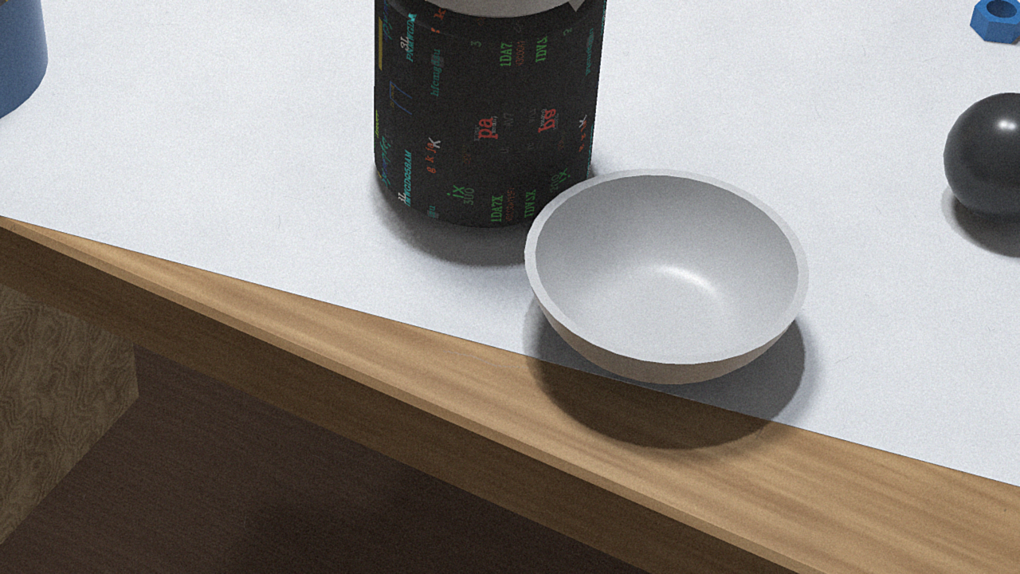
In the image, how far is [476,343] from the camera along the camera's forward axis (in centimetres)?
57.9

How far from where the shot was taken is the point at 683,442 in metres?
0.556

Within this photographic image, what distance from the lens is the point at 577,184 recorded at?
58.9cm

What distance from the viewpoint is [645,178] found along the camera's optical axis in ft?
1.949

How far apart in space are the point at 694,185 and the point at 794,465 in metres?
0.092

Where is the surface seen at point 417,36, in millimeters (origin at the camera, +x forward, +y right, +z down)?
(565, -26, -70)

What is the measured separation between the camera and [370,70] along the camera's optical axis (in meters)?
0.667

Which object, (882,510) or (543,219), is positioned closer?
(882,510)

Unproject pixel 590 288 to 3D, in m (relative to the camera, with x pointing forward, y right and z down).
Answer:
(0.589, 0.023, 0.001)

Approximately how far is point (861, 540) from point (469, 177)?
0.155 metres

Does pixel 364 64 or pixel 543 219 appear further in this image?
pixel 364 64

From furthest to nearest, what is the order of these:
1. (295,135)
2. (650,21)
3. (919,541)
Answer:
(650,21)
(295,135)
(919,541)

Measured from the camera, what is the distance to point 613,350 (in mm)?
541

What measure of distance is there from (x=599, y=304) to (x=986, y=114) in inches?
5.17

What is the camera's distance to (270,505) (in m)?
1.613

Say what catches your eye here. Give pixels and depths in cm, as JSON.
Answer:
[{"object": "bowl", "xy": [665, 273], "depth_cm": 59.7}]

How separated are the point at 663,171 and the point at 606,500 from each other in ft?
0.344

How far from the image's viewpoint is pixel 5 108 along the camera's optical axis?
2.097ft
